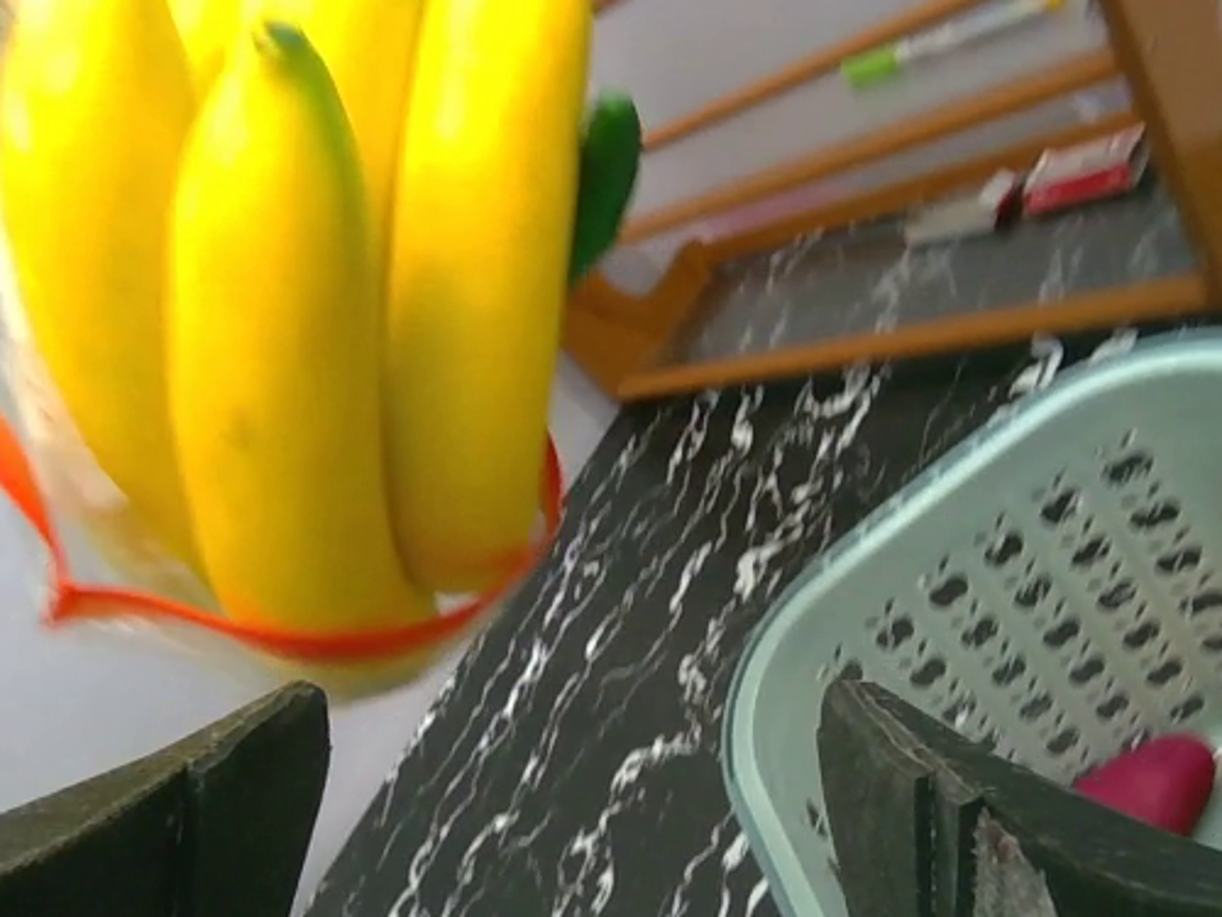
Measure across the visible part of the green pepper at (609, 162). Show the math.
Real size: about 3.0 cm
Opposite edges: (600, 258), (616, 94)
Size in pixels = sqrt((616 - 600)^2 + (258 - 94)^2) = 165 px
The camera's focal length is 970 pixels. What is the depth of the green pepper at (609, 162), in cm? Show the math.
Distance = focal length * real size / size in pixels = 970 * 3.0 / 165 = 17.6 cm
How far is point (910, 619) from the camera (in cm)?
31.9
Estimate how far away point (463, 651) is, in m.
0.790
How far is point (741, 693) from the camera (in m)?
0.304
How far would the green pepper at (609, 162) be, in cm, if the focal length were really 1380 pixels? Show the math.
Distance = focal length * real size / size in pixels = 1380 * 3.0 / 165 = 25.1 cm
